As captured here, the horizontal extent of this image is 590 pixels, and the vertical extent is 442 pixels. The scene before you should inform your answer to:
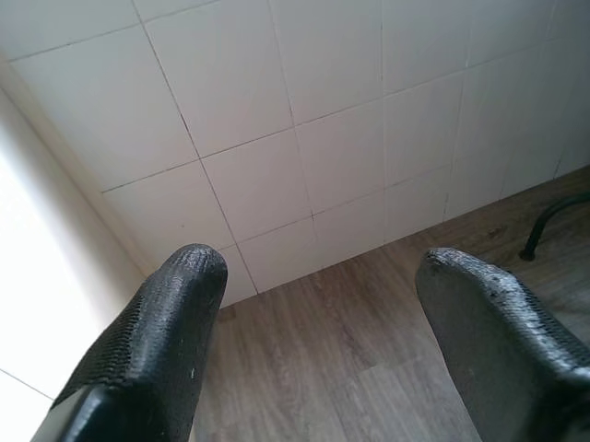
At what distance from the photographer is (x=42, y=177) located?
0.539m

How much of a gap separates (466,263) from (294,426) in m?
0.795

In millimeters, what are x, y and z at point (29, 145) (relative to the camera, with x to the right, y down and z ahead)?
(-388, -111, 538)

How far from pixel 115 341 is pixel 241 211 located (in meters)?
0.796

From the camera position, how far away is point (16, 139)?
0.508 m

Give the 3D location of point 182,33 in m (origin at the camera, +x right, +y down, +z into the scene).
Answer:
(-0.187, -0.306, 0.602)

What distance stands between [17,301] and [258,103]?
0.501m

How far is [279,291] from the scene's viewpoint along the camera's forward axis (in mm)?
1006

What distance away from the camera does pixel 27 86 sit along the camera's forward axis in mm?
579

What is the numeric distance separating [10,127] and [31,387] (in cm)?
34.8

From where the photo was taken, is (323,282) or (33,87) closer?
(33,87)

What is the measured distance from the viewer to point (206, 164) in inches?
30.04

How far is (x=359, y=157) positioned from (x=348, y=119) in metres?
0.103

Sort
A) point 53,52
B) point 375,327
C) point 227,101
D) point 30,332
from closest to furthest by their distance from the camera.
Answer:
point 30,332 → point 53,52 → point 227,101 → point 375,327

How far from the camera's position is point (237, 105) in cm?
70.7

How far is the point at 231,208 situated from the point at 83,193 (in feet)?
0.972

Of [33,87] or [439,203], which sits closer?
[33,87]

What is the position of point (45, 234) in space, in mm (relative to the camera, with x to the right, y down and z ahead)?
(-334, 18, 492)

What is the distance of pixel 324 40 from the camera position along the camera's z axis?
674 millimetres

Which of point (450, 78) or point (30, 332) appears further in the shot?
point (450, 78)

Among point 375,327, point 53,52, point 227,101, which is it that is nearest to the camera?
point 53,52

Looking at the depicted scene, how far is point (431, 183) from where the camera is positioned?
96.1 cm

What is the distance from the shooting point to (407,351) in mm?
827
